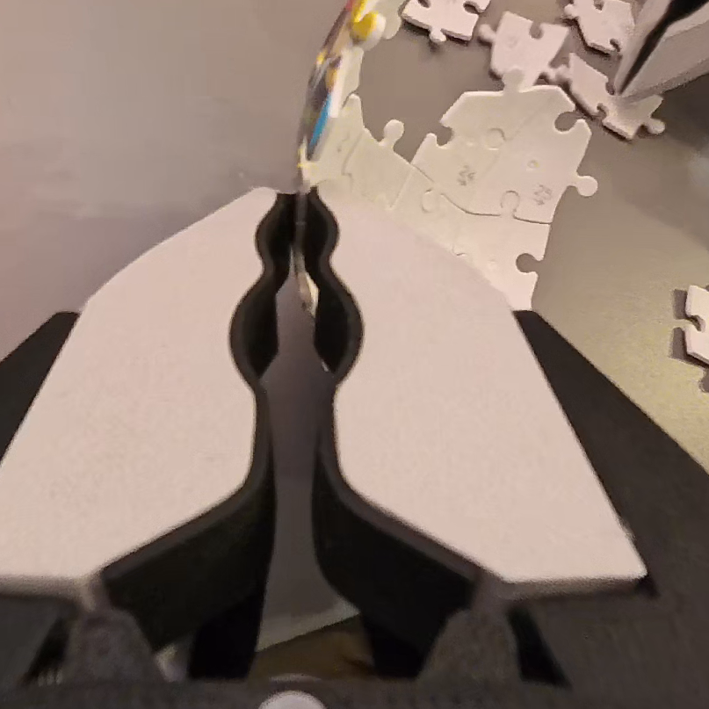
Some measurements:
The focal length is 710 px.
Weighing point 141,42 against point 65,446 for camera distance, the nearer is point 65,446.
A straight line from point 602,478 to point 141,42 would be 181 mm long.
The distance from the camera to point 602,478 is 77 mm.
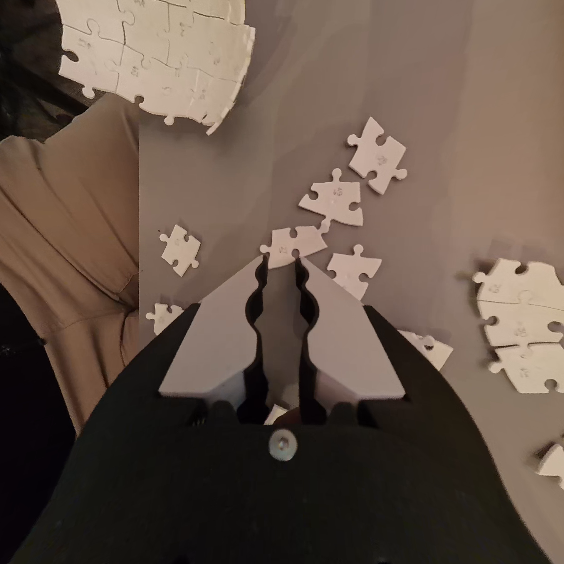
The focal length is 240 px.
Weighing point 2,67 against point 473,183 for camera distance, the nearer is point 473,183.
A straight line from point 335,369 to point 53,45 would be 1869 mm long.
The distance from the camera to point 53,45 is 1101 mm.
